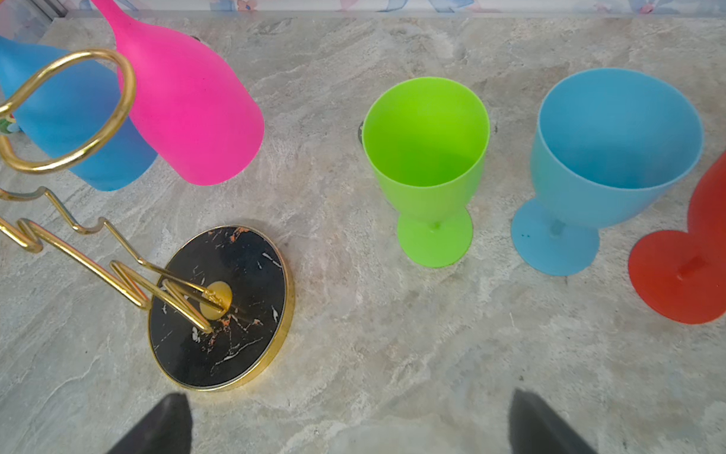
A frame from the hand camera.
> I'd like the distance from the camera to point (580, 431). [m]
It's about 0.333 metres away.
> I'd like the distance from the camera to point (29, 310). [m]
It's about 0.474 metres away.
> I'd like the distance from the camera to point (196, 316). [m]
It's about 0.350 metres away.
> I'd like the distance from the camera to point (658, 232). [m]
It's about 0.371 metres away.
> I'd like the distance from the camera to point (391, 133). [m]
It's about 0.296 metres away.
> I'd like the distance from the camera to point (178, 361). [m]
It's about 0.394 metres away.
